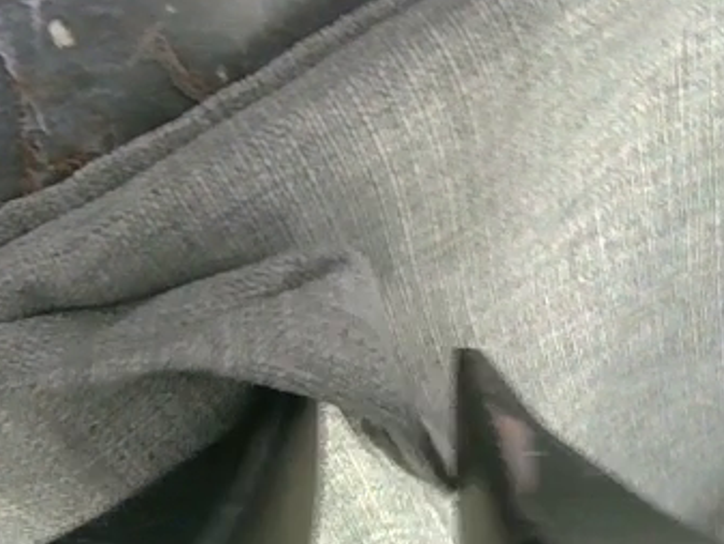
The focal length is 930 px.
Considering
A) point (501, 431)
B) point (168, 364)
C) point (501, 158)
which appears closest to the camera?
point (501, 431)

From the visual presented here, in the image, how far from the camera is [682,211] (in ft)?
0.631

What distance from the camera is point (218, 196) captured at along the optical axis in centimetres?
13.5

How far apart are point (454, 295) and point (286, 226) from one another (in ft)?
0.135

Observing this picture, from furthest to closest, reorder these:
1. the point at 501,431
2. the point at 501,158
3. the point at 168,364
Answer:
1. the point at 501,158
2. the point at 168,364
3. the point at 501,431

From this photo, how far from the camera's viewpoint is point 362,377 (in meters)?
0.136

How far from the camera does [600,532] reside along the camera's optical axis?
7.8 cm

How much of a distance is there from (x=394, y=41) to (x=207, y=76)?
2.8 centimetres

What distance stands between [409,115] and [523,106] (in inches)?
0.85

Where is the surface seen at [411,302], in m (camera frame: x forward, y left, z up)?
(0.164, -0.009, -0.005)

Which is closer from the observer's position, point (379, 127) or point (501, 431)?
point (501, 431)

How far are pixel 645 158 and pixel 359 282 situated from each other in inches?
2.65

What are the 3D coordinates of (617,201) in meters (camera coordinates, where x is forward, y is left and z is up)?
(0.182, -0.051, 0.014)

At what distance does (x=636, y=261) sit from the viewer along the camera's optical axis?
0.196m

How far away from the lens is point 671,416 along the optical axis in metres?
0.238

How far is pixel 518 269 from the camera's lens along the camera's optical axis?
0.586 feet

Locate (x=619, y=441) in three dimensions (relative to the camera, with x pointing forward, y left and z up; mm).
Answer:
(235, -66, -43)

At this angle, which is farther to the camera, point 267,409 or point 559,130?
point 559,130

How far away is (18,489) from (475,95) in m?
0.090

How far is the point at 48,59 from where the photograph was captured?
0.408 feet

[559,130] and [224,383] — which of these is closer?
[224,383]

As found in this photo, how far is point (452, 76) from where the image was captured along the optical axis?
0.141 metres

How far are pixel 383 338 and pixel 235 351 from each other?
0.027 metres
